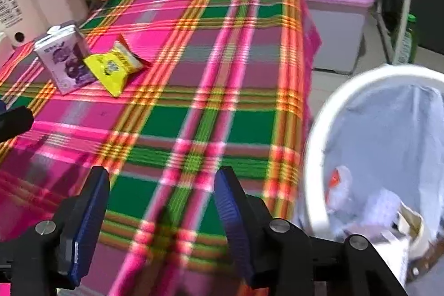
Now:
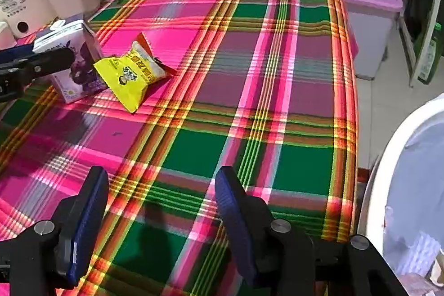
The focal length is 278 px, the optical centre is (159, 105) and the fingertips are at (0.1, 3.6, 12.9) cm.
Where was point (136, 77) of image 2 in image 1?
[118, 68]
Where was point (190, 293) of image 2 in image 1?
[161, 225]
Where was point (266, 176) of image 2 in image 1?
[221, 133]
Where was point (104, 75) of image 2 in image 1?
[92, 68]
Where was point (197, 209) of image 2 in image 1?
[167, 161]
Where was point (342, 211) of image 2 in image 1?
[285, 157]
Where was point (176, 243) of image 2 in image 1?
[150, 187]
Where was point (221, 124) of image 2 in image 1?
[186, 99]
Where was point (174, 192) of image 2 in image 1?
[149, 151]
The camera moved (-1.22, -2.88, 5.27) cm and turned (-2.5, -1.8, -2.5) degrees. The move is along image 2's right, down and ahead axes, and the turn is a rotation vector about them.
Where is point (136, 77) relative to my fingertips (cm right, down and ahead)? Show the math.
Same point in image 1: (118, 68)
Lens distortion: small
Without the rotation = (118, 68) rotated by (2.5, 1.8, 2.5) degrees = (129, 54)
Parallax in y = 54 - 77 = -23 px
Pixels from centre = 54 - 105 = -51 px
Depth = (focal length * move down - pixels from centre * move ahead) / parallax = (278 * (-2.88) - (-51) * 5.27) / (-23) = (-800.64 - (-268.77)) / (-23) = -531.87 / (-23) = 23.1 cm
Right of the camera = (x - centre x) * depth / focal length = (136 - 159) * 23.1 / 278 = -1.9 cm
Down from the camera = (y - centre y) * depth / focal length = (77 - 105) * 23.1 / 278 = -2.3 cm
Offset = (right, down, depth) - fingertips = (-1.9, -2.3, 23.1) - (0.1, 3.6, 12.9) = (-2.0, -5.9, 10.2) cm
Between the fingers? no
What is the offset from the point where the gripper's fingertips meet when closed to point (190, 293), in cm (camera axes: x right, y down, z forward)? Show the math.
Same point in image 1: (161, 225)
Lens distortion: too large to triangulate
Estimated depth ≈ 12.4 cm
Right of the camera ≈ 1.7 cm
Down from the camera ≈ 10.2 cm
Offset = (right, down, depth) - fingertips = (1.7, 10.2, 12.4) - (0.1, 3.6, 12.9) = (1.6, 6.6, -0.5) cm
Between the fingers? no
